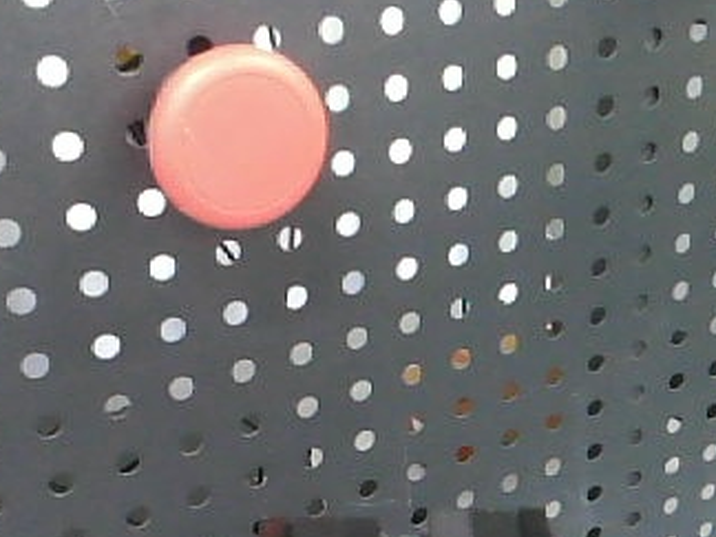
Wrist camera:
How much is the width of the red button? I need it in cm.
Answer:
3.9 cm.
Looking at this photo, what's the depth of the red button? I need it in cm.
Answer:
22.5 cm.
